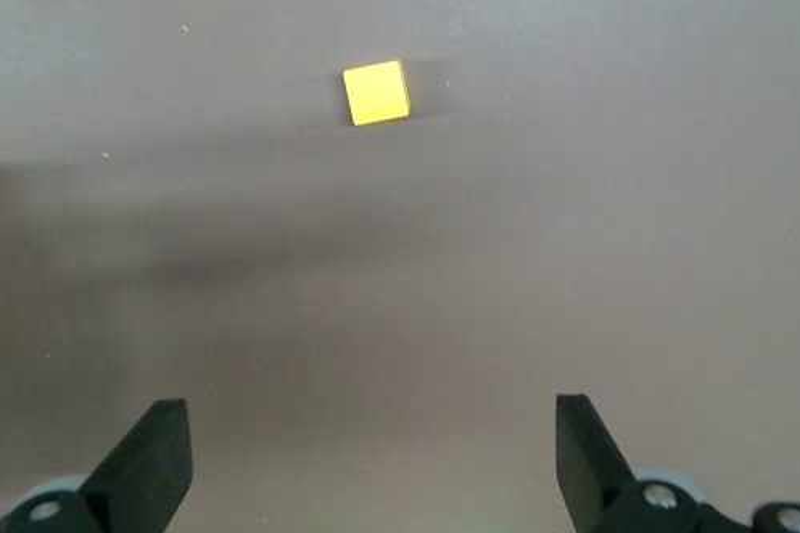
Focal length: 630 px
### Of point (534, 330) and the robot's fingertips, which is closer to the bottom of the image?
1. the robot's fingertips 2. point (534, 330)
1. the robot's fingertips

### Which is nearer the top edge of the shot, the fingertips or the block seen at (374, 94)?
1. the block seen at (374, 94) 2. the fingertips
1. the block seen at (374, 94)

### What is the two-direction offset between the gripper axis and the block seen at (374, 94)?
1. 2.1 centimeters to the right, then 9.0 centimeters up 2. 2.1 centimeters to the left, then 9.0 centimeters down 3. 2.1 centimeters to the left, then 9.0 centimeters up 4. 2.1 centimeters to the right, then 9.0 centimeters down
3. 2.1 centimeters to the left, then 9.0 centimeters up

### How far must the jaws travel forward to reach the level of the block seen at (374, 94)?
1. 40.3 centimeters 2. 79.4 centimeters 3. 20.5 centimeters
1. 40.3 centimeters

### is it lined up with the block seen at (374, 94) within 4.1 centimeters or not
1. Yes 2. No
2. No

